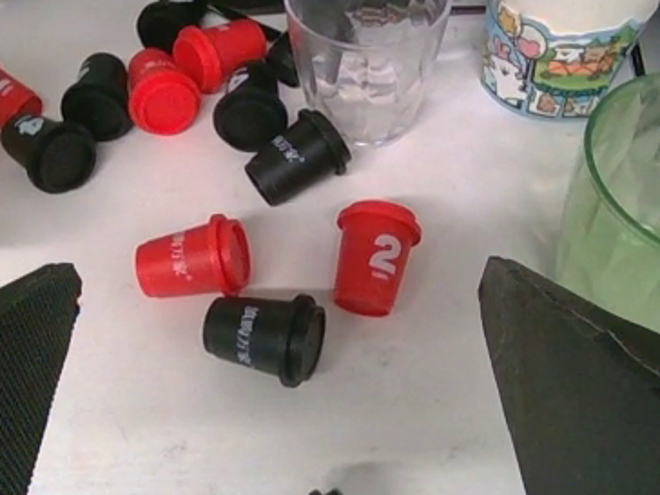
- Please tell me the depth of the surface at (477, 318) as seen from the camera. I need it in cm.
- It's roughly 31.0cm from the lens.
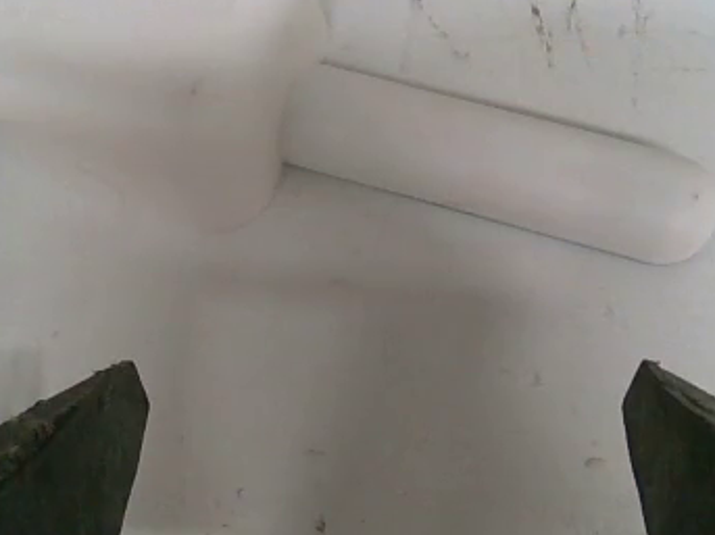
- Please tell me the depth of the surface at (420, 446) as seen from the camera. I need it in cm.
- It's roughly 18.0cm from the lens.
